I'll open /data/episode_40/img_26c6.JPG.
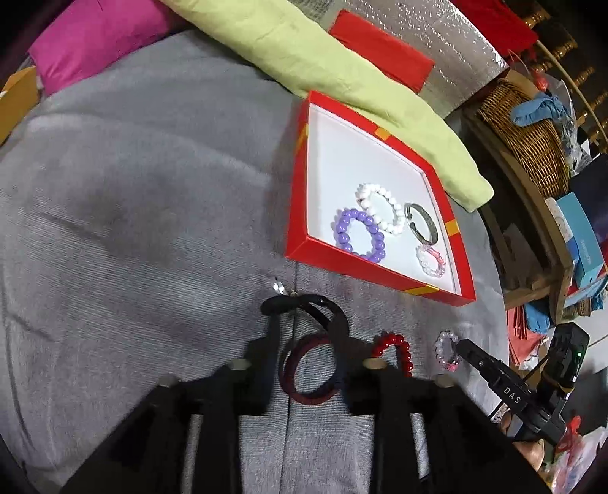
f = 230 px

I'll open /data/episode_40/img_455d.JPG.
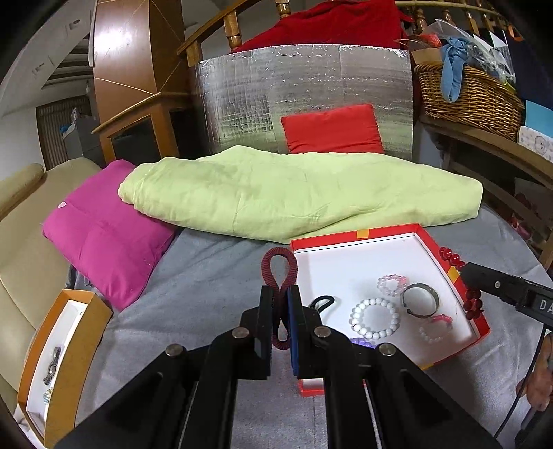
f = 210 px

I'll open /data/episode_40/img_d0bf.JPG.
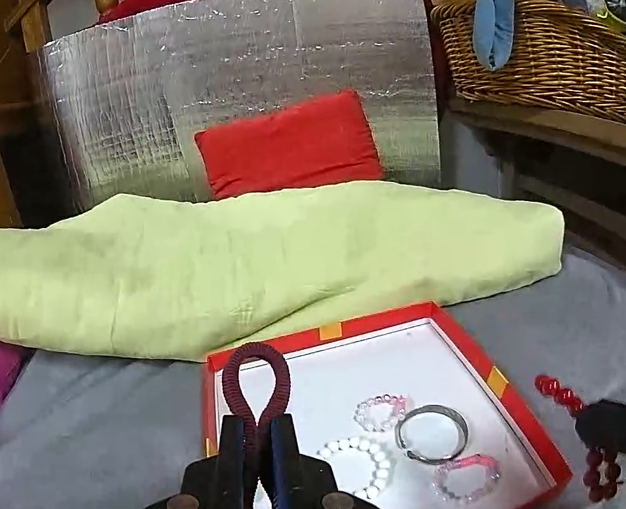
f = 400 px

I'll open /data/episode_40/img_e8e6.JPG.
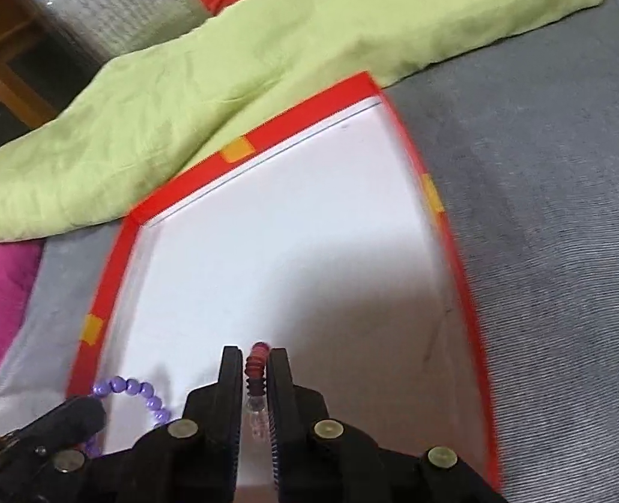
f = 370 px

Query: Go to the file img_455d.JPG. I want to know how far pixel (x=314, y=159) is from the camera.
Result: ~636 mm
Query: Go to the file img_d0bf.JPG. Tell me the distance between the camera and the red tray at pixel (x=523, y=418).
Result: ~294 mm
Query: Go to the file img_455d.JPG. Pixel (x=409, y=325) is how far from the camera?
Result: ~226 mm
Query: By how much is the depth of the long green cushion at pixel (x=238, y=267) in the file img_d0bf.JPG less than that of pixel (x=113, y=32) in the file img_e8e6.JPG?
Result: 276 mm
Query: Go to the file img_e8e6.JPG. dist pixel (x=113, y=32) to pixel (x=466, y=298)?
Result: ~1033 mm
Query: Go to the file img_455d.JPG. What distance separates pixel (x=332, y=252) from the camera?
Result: ~377 mm
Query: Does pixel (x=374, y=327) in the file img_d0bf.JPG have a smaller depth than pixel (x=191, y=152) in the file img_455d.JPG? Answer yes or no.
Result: yes
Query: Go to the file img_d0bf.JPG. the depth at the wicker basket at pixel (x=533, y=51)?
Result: ~604 mm
